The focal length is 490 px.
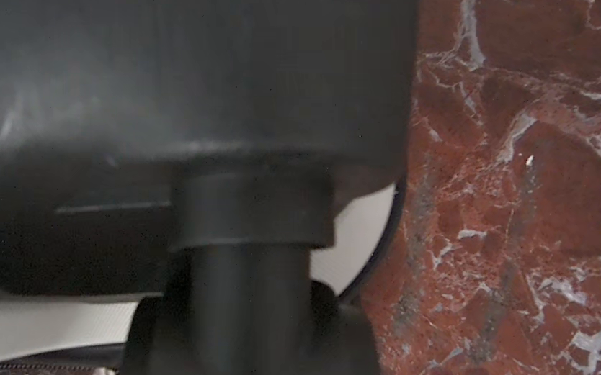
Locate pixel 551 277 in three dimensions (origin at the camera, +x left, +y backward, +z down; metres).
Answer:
(-0.129, -0.278, 0.044)

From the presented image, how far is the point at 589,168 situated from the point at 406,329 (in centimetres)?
12.7

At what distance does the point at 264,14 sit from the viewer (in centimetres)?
6.0

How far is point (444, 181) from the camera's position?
0.932 feet

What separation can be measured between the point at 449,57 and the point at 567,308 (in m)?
0.14

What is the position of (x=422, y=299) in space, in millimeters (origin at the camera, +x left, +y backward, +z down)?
(-63, -276, 57)

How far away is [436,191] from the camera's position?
0.28 meters

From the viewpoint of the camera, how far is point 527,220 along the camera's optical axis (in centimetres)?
28.2

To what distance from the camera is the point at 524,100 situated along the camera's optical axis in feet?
0.95

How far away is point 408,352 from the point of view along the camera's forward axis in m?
0.27

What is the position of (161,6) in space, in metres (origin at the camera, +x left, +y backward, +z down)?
(0.018, -0.060, -0.022)

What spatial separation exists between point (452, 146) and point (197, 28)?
0.808 feet

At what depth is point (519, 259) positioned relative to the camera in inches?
10.99

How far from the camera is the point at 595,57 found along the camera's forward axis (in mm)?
293

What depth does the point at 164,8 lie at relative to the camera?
60mm
